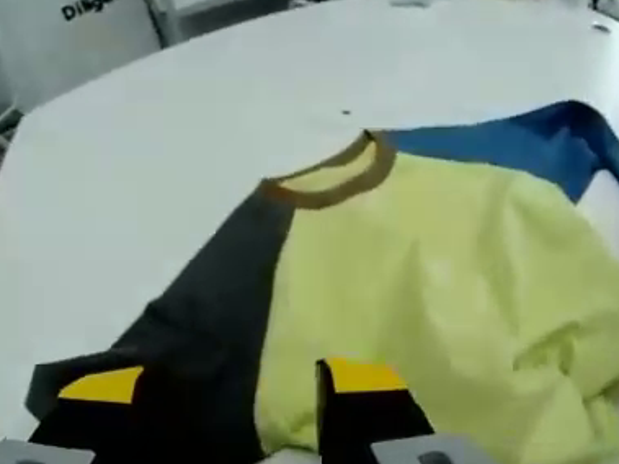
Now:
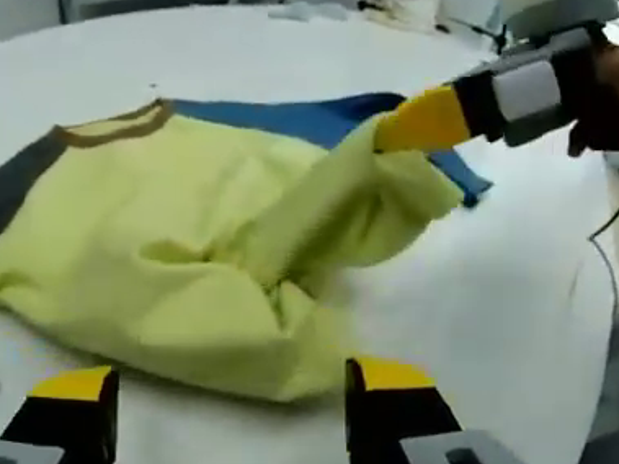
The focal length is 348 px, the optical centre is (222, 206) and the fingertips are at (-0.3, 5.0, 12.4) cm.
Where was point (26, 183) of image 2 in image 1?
[266, 266]
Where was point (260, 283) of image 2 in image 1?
[582, 391]
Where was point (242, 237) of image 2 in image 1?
[559, 328]
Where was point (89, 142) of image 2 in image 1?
[317, 202]
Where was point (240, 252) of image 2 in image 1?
[559, 348]
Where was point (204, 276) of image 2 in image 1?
[550, 389]
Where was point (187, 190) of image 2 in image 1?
[462, 260]
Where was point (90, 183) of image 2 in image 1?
[346, 259]
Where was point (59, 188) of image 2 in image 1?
[311, 270]
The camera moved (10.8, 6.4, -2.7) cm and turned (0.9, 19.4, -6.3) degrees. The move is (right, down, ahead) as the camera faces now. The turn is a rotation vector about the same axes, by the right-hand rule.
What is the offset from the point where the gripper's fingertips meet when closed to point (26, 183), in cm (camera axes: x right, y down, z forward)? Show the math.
In image 1: (266, 266)
Lens distortion: too large to triangulate
Depth by eye ≈ 26.3 cm
Right of the camera ≈ -16.7 cm
Down from the camera ≈ -2.0 cm
Offset = (right, down, depth) - fingertips = (-16.7, -2.0, 26.3) - (-0.3, 5.0, 12.4) = (-16.4, -7.0, 13.9) cm
Between the fingers? no
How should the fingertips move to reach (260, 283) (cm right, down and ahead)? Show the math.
In image 1: (582, 391)
Lens distortion: too large to triangulate
Depth by eye ≈ 17.1 cm
Right of the camera = (x - centre x) * depth / focal length = (260 - 222) * 17.1 / 348 = 1.9 cm
Down from the camera = (y - centre y) * depth / focal length = (283 - 206) * 17.1 / 348 = 3.8 cm
Offset = (right, down, depth) - fingertips = (1.9, 3.8, 17.1) - (-0.3, 5.0, 12.4) = (2.2, -1.2, 4.7) cm
Between the fingers? no
